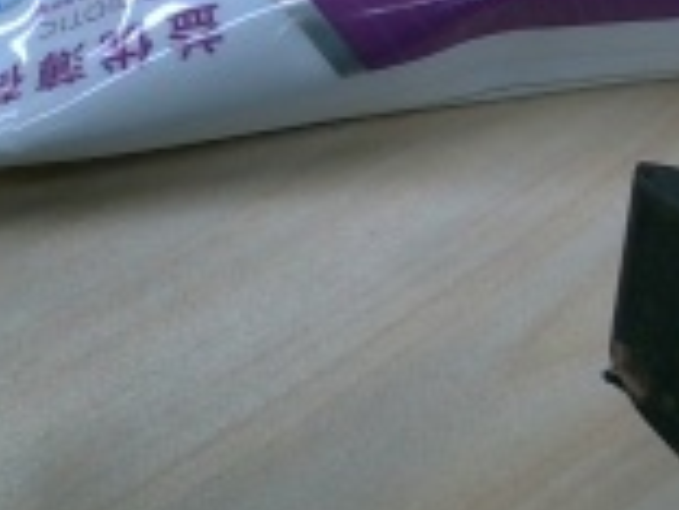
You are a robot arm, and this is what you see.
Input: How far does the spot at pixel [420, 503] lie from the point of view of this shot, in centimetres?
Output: 13.1
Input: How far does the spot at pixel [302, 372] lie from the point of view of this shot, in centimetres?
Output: 13.6
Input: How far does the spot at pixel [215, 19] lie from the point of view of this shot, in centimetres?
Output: 13.4
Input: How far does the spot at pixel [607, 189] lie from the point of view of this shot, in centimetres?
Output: 15.5
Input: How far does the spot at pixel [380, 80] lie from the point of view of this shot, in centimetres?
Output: 14.1
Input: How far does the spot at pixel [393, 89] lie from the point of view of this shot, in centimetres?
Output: 14.3
